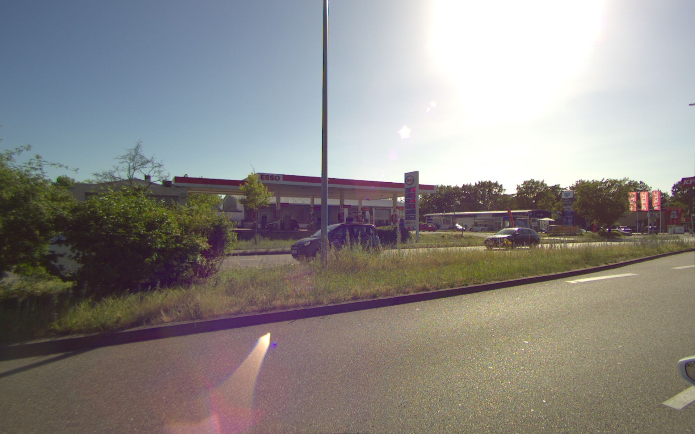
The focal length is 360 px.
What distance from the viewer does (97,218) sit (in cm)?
534

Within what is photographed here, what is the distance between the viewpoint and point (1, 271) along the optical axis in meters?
4.59

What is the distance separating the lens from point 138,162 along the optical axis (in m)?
22.2

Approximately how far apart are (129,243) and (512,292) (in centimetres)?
700

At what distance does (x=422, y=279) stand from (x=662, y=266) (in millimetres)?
10018

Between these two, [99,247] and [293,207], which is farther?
[293,207]

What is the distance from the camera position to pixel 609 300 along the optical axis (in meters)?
6.67

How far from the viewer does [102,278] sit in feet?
19.8

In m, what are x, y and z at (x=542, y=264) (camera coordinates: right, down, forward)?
(5.44, 1.23, 10.12)

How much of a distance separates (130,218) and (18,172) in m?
1.42

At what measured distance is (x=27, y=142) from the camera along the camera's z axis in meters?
5.87

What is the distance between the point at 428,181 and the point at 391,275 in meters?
39.4

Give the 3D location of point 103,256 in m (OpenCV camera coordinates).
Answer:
(-3.79, 0.54, 5.47)

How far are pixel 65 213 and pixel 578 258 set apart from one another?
13614mm

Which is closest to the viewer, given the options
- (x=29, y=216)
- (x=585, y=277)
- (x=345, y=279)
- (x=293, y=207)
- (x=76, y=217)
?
(x=29, y=216)

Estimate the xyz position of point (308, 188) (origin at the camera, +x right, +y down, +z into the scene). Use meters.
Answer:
(-5.33, -3.89, 46.12)

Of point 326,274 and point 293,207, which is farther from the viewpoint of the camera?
point 293,207

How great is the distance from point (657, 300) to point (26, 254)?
1097 cm

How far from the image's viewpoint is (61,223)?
202 inches

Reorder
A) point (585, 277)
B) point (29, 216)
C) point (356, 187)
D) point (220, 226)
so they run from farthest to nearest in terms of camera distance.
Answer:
point (356, 187), point (585, 277), point (220, 226), point (29, 216)

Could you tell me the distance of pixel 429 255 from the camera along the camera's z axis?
402 inches

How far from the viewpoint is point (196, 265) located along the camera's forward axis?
22.0 ft
